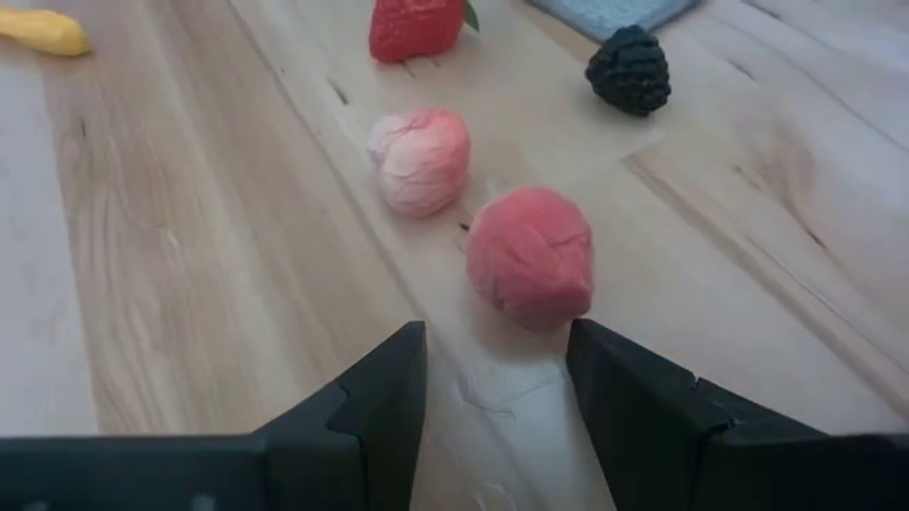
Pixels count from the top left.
Query: Determine the left-right offset of the pink-red berry at pixel (x=530, y=257) from the fingertips. No need to be exact.
Result: right: 5 mm
Query: Need depth of the pink-red berry at pixel (x=530, y=257) from the camera.
A: 98 mm
B: 207 mm
Result: A: 98 mm
Query: What's the tool-frame vertical offset between the gripper's line and the pink-red berry at pixel (x=530, y=257)?
A: up: 21 mm
B: down: 21 mm
Result: A: up: 21 mm
